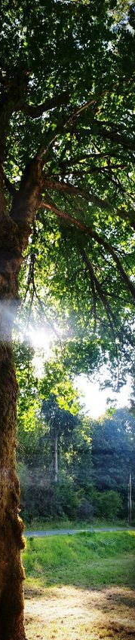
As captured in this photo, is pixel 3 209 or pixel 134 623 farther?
pixel 134 623

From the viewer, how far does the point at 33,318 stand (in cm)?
1094

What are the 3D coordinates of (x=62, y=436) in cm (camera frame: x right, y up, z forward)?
(-42, -1046, 4253)

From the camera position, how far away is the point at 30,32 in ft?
17.2

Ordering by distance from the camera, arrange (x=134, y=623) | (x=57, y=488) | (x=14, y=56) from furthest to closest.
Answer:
(x=57, y=488), (x=134, y=623), (x=14, y=56)

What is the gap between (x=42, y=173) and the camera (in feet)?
23.1

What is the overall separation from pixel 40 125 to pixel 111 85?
4.53 feet

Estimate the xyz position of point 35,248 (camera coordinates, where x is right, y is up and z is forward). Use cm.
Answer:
(-67, 153, 952)

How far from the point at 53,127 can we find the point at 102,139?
132 cm

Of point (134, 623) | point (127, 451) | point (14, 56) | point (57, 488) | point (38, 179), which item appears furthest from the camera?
point (127, 451)

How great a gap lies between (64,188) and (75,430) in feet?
119

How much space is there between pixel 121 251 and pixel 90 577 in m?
10.4

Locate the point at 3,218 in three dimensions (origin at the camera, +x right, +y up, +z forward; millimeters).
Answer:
(-846, 1342, 5919)

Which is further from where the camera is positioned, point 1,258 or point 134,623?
point 134,623

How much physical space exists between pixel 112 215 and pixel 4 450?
5.05 m

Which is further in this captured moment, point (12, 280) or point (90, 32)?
point (12, 280)

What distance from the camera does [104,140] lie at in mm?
6937

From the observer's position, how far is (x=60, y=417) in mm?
42260

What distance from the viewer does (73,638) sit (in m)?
6.68

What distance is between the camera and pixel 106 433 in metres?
49.8

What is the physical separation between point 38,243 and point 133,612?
290 inches

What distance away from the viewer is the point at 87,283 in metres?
9.46

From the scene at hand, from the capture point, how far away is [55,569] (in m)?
16.2
